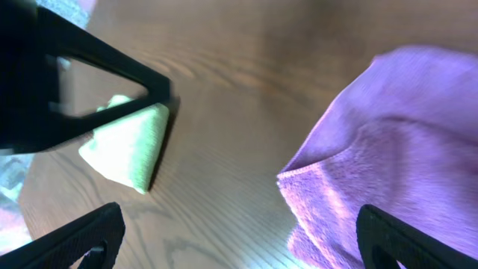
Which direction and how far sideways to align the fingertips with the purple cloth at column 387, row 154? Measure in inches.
Right by 4.1 inches
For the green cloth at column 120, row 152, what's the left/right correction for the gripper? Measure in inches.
Left by 6.4 inches
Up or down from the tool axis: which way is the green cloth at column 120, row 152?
Down
